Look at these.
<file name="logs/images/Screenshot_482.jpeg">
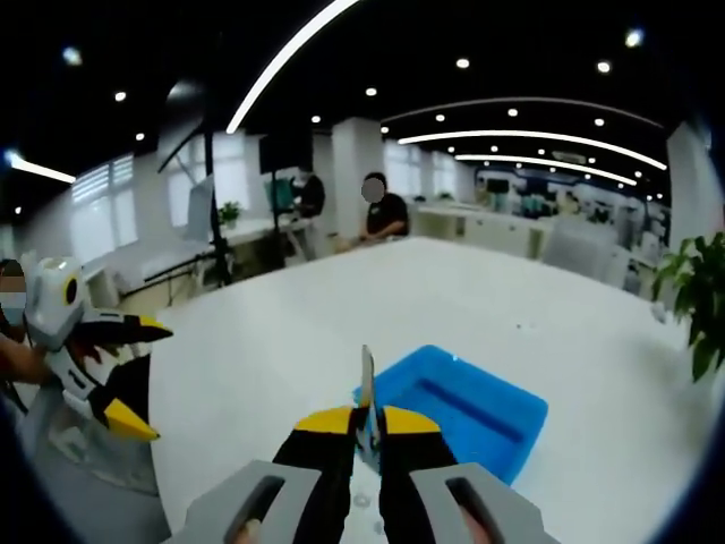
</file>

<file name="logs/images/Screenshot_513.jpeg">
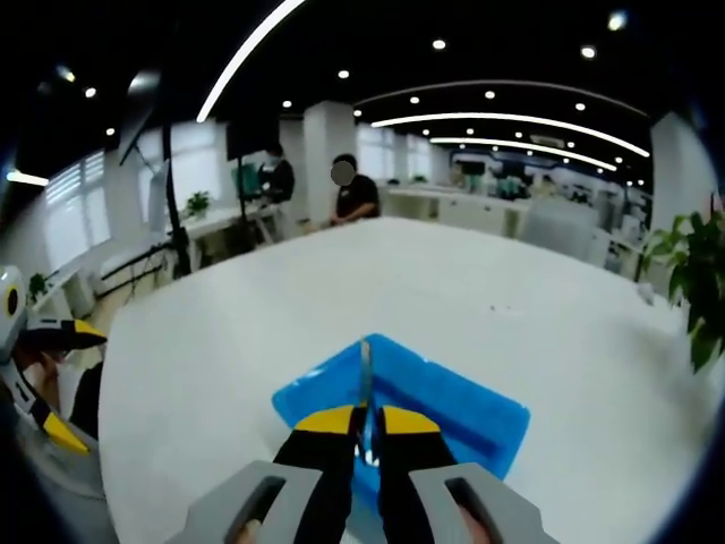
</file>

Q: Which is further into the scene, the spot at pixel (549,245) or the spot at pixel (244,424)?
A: spot at pixel (549,245)
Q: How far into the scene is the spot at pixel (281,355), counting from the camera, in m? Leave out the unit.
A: 0.291
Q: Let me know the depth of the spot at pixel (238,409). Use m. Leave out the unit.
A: 0.208
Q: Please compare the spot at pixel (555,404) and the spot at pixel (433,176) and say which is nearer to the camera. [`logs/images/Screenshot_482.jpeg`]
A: spot at pixel (555,404)
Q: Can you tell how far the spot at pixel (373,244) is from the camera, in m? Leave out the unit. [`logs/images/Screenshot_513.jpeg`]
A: 0.717
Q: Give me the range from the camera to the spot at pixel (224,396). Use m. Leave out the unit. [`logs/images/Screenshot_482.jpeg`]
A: 0.270
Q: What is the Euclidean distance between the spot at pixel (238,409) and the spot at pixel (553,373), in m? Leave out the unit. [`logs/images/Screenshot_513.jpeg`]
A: 0.378
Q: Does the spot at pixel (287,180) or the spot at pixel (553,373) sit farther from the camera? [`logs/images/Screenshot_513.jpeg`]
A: spot at pixel (287,180)
